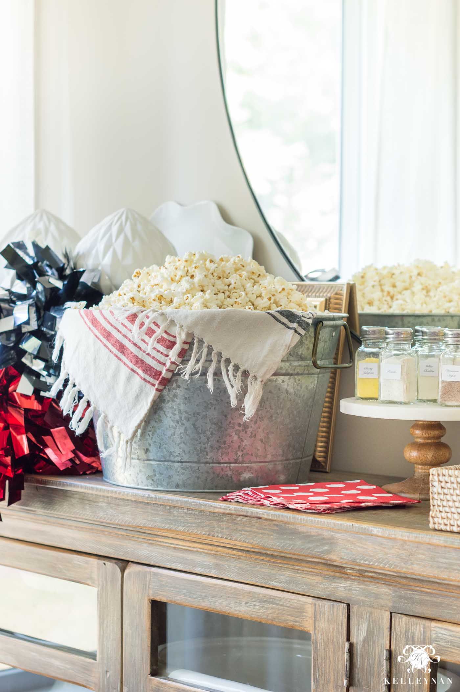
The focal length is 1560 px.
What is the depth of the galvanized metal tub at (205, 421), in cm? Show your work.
Edges: (102, 472), (329, 379)
Physical span ≈ 33.9 cm
Span in the image = √((329 − 102)² + (472 − 379)²) = 245 px
Depth = focal length × physical span / span in the image = 1560 × 33.9 / 245 = 215.9 cm
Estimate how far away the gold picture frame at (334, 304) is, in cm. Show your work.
Edges: (314, 282), (329, 472)
Physical span ≈ 28.9 cm
Span in the image = √((329 − 314)² + (472 − 282)²) = 191 px
Depth = focal length × physical span / span in the image = 1560 × 28.9 / 191 = 236.0 cm
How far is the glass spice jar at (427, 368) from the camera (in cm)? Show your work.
Edges: (430, 326), (424, 401)
Physical span ≈ 10.4 cm
Span in the image = √((430 − 424)² + (401 − 326)²) = 75 px
Depth = focal length × physical span / span in the image = 1560 × 10.4 / 75 = 216.3 cm
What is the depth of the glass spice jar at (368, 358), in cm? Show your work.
Edges: (373, 326), (364, 399)
Physical span ≈ 10.3 cm
Span in the image = √((373 − 364)² + (399 − 326)²) = 74 px
Depth = focal length × physical span / span in the image = 1560 × 10.3 / 74 = 217.1 cm
